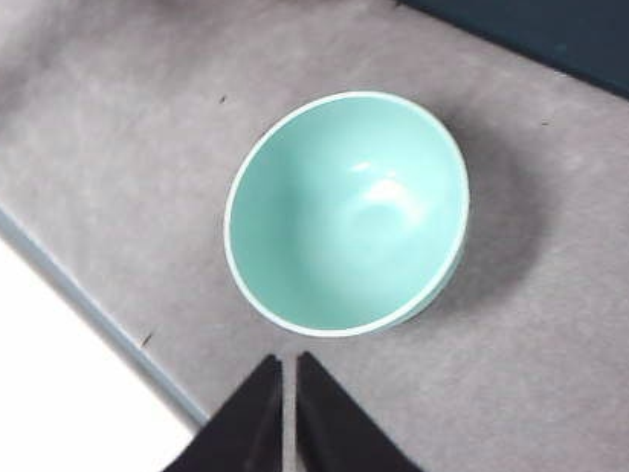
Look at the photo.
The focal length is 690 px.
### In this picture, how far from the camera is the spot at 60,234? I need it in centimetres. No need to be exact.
It's about 46 cm away.

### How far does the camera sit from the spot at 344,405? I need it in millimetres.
Close to 101 mm.

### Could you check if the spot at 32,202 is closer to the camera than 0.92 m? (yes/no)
yes

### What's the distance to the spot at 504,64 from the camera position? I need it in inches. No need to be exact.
Approximately 14 in.

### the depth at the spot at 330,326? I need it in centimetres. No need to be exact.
It's roughly 31 cm from the lens.

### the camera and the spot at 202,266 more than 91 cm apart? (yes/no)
no

